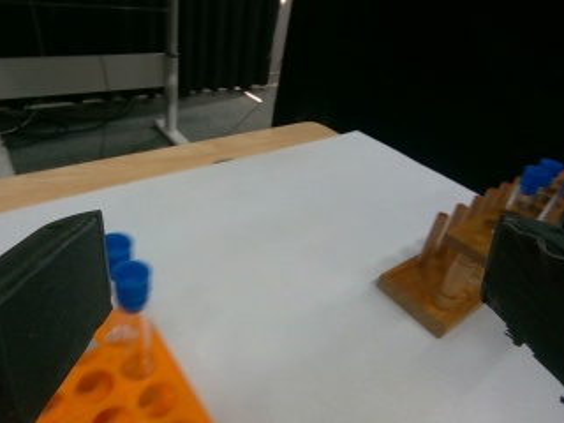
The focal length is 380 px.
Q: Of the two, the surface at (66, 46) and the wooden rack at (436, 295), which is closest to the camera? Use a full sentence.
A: Between the surface at (66, 46) and the wooden rack at (436, 295), the one closer to the camera is the wooden rack at (436, 295).
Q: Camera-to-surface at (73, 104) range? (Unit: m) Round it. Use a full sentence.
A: The range from the camera to the surface at (73, 104) is 2.0 meters.
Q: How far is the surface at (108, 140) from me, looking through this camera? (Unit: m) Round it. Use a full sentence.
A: The distance from the camera to the surface at (108, 140) is 1.7 meters.
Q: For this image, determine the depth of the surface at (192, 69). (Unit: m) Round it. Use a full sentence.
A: The range from the camera to the surface at (192, 69) is 2.3 meters.
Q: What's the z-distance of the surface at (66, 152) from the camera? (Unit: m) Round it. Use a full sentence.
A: The camera depth at the surface at (66, 152) is 1.6 meters.
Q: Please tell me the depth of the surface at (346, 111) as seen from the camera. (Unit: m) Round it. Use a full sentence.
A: The camera depth at the surface at (346, 111) is 1.4 meters.
